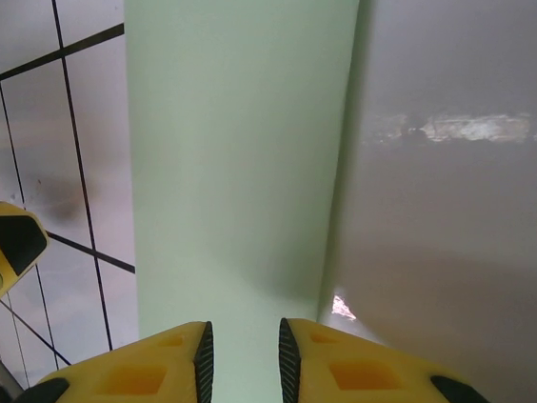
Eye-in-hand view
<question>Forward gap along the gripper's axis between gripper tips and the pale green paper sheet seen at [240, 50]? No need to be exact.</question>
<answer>4 cm.</answer>
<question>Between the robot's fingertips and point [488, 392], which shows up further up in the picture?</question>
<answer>The robot's fingertips.</answer>
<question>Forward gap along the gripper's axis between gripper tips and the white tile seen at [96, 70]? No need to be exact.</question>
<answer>10 cm.</answer>
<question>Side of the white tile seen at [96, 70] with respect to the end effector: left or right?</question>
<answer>Left.</answer>
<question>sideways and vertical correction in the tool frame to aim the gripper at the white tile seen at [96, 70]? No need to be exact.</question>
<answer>6 cm to the left, 5 cm up.</answer>
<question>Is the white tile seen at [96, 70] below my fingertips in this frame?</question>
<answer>No.</answer>
